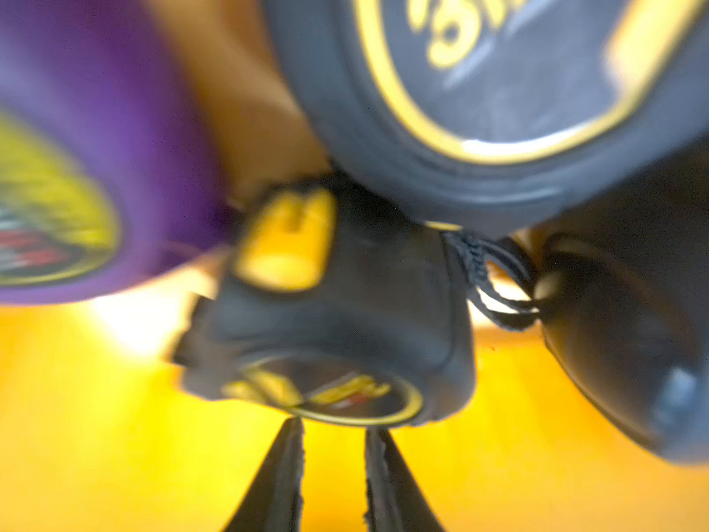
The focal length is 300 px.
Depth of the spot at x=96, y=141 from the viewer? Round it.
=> Approximately 4 cm.
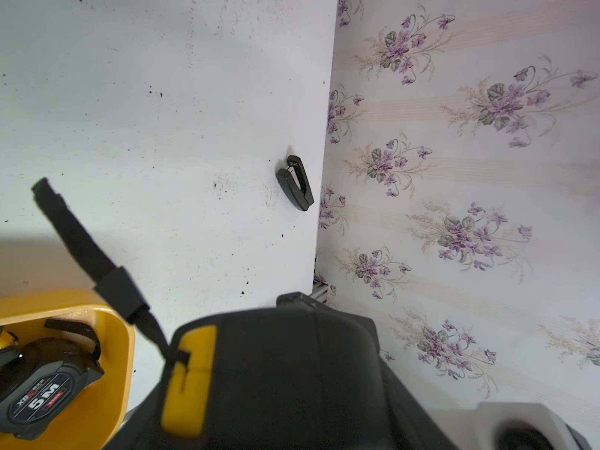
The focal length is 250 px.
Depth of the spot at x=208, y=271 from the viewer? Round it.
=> Approximately 38 cm.
